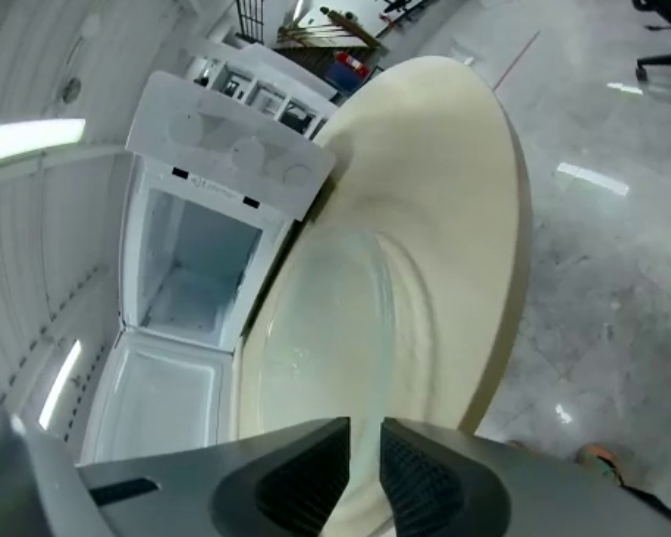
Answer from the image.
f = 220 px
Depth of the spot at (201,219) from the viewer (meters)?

It's 0.522 meters away.

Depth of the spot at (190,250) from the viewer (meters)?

It's 0.558 meters away.

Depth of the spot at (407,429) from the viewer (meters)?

It's 0.080 meters away.

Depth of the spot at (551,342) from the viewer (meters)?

It's 0.503 meters away.

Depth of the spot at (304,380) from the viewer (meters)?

It's 0.178 meters away.

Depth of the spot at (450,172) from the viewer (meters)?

It's 0.129 meters away.

